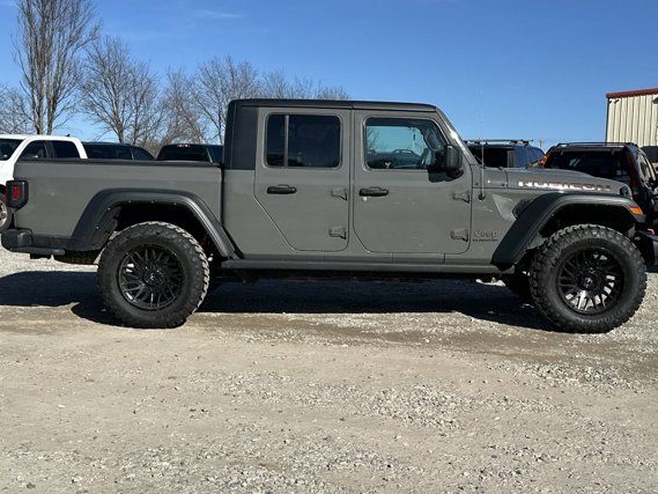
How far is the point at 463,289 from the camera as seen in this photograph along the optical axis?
8.87 metres

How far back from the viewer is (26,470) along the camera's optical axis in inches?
141

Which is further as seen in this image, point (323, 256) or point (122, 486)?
point (323, 256)

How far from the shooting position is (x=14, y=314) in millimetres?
7039

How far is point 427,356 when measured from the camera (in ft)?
18.8

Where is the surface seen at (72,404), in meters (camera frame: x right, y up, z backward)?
(-1.54, -0.94, -4.54)

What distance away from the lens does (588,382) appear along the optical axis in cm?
515

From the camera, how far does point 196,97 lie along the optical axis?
37.0m

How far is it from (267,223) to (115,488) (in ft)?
11.1

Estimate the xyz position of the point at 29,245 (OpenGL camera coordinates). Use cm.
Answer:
(-256, 1, -648)

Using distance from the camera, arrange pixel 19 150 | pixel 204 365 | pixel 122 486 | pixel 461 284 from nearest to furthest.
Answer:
1. pixel 122 486
2. pixel 204 365
3. pixel 461 284
4. pixel 19 150

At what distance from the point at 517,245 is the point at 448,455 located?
2972 millimetres

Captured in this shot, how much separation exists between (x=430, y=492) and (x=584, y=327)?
359 cm

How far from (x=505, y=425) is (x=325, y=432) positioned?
3.39ft

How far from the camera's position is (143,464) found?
12.1 feet

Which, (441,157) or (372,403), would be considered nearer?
(372,403)

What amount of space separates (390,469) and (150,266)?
3.53m

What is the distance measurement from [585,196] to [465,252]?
1124 millimetres

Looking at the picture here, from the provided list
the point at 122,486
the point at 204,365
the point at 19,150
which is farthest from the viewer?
the point at 19,150

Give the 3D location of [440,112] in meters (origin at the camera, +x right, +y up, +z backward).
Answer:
(0.97, 1.17, -6.66)

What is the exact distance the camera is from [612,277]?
21.9 feet

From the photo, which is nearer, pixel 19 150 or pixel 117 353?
pixel 117 353

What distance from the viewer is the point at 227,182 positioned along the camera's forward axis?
646 centimetres
